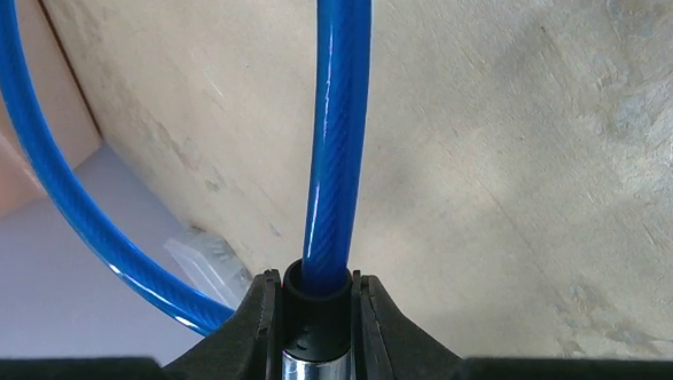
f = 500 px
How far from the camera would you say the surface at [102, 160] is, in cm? I'd say 76.5 centimeters.
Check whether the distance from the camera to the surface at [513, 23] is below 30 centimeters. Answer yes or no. Yes
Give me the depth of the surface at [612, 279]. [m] About 0.180 meters.
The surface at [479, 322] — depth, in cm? Roughly 27.2 centimeters from the viewpoint.
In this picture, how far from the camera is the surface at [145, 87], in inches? Looks like 17.2 inches.
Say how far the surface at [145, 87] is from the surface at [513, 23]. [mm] 369 millimeters or so.
